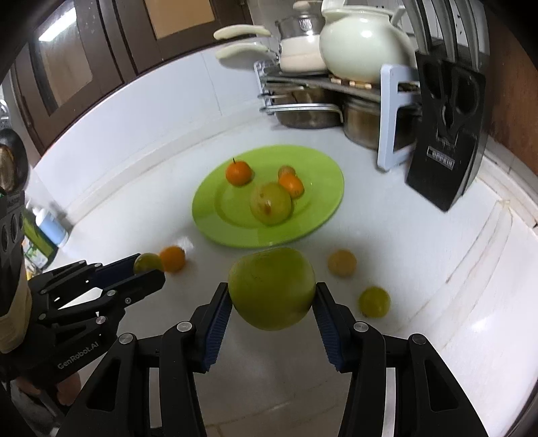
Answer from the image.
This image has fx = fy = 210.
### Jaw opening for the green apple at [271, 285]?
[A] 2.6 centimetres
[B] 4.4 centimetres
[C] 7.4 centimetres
[B] 4.4 centimetres

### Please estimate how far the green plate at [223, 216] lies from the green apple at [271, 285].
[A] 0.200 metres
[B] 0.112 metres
[A] 0.200 metres

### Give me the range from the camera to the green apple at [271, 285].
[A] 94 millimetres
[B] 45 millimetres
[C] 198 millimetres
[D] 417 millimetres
[A] 94 millimetres

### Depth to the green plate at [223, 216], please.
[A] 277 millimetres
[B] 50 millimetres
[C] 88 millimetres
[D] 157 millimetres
[A] 277 millimetres

